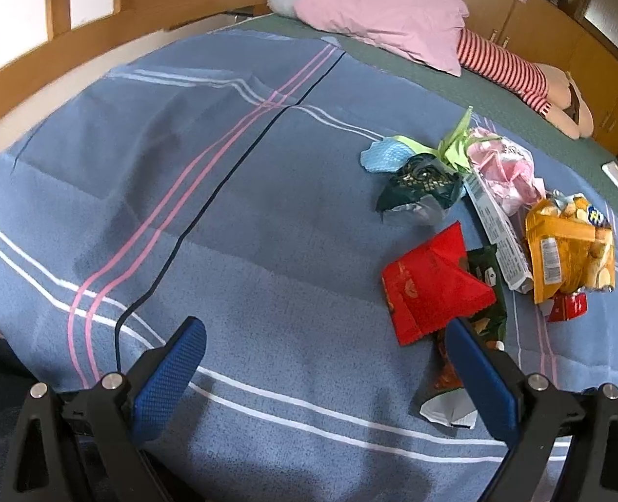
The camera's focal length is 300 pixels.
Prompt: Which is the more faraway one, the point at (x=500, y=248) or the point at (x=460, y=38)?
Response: the point at (x=460, y=38)

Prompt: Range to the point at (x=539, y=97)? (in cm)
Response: approx. 70.7 cm

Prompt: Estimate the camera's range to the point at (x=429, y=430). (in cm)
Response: approx. 15.4 cm

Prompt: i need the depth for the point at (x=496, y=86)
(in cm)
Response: approx. 74.9 cm

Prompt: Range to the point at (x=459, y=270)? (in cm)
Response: approx. 17.4 cm

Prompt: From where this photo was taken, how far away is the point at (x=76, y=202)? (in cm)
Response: approx. 20.1 cm

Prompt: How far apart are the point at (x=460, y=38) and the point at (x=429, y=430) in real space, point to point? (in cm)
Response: approx. 105.5 cm

